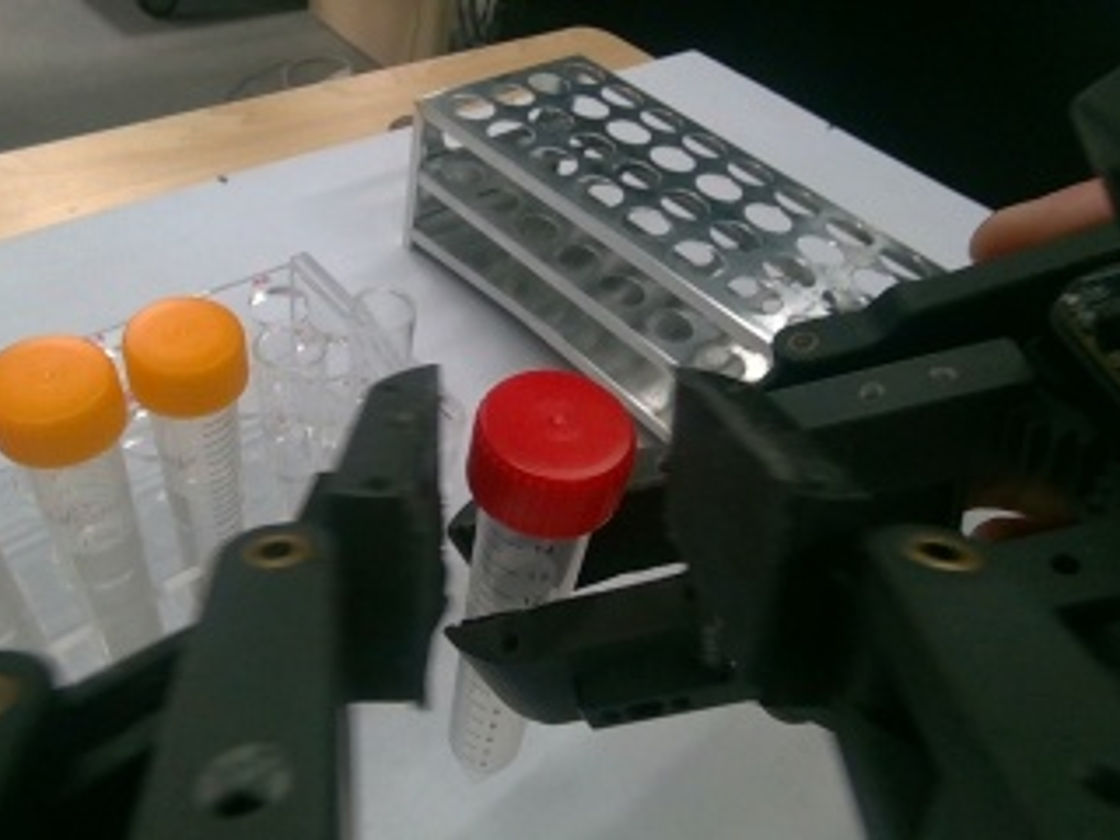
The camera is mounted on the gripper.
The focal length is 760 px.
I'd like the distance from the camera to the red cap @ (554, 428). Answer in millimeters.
101 millimeters.

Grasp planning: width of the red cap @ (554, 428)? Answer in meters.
0.021 meters.

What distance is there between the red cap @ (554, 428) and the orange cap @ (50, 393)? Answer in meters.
0.080 meters.

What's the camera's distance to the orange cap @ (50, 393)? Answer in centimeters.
12.0 centimeters.

